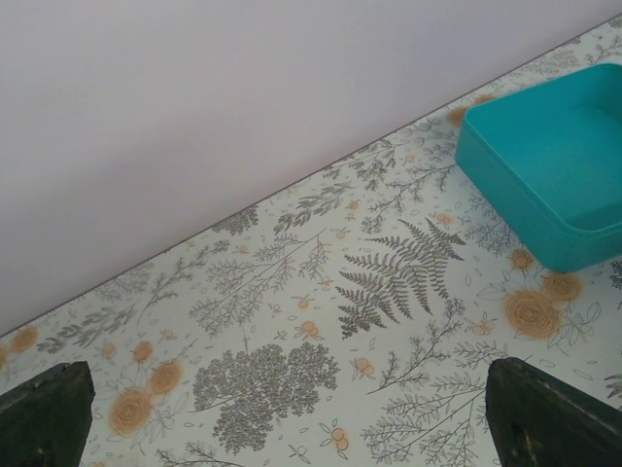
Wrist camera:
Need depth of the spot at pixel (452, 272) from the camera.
That's 409 mm.

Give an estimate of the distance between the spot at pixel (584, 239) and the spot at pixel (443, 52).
Roughly 267 mm in a straight line.

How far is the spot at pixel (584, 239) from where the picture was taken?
358 mm or so.

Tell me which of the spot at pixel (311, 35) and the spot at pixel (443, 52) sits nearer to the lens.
It looks like the spot at pixel (311, 35) is nearer.

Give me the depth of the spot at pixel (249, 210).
489 mm.

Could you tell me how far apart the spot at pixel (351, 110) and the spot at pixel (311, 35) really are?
My estimate is 112 mm.

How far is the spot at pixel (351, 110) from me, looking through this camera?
487 mm from the camera.

